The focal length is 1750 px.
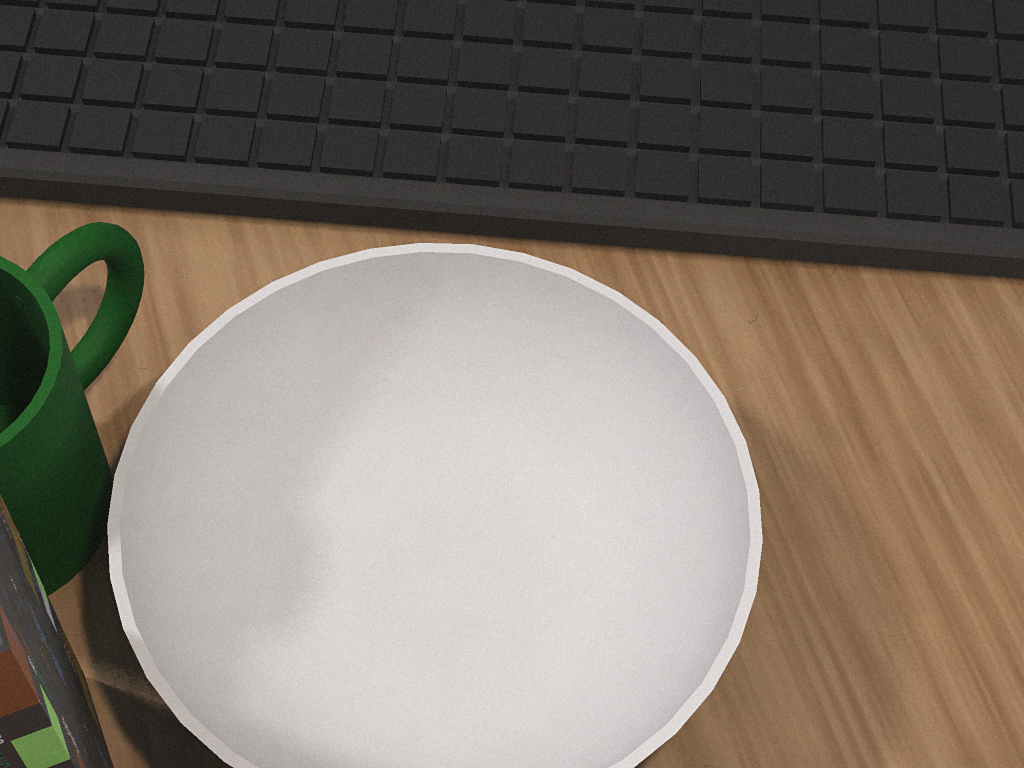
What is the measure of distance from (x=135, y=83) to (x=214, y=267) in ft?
0.214

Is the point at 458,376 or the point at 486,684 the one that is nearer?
the point at 486,684

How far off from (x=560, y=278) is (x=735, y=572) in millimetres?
94

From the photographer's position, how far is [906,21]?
565 millimetres

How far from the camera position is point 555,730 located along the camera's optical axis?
1.455 feet

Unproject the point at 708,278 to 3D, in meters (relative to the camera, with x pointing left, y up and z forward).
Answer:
(-0.060, 0.032, 0.531)

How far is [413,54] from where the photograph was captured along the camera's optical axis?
0.551 m

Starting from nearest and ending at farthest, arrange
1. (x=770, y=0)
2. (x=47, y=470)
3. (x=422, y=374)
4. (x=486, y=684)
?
(x=47, y=470)
(x=486, y=684)
(x=422, y=374)
(x=770, y=0)

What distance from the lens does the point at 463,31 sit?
1.827 feet

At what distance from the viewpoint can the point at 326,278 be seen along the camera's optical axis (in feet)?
1.553

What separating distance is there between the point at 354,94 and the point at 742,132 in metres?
0.120

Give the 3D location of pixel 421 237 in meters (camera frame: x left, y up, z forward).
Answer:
(0.028, 0.045, 0.535)

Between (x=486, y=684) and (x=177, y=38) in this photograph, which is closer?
(x=486, y=684)

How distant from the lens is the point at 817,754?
454 millimetres

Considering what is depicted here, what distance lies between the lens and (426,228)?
0.533 m

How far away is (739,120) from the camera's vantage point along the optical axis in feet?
1.776

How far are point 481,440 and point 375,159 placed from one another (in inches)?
3.86

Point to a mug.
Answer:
[58, 422]
